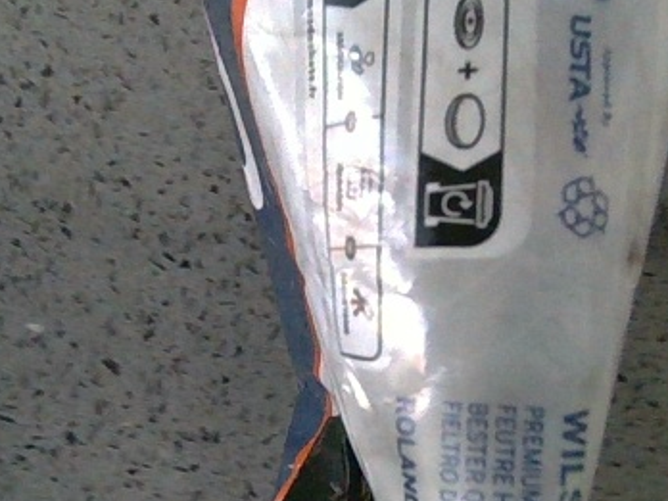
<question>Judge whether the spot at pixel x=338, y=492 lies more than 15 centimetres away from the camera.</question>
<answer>no</answer>
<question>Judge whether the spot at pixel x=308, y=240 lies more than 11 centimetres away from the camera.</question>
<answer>no</answer>
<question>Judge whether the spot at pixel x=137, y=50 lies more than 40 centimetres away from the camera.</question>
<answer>no</answer>
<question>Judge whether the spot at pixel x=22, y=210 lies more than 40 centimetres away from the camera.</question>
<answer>no</answer>
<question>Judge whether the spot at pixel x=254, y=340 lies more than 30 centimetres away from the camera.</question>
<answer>no</answer>
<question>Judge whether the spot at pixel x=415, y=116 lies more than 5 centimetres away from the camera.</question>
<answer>yes</answer>
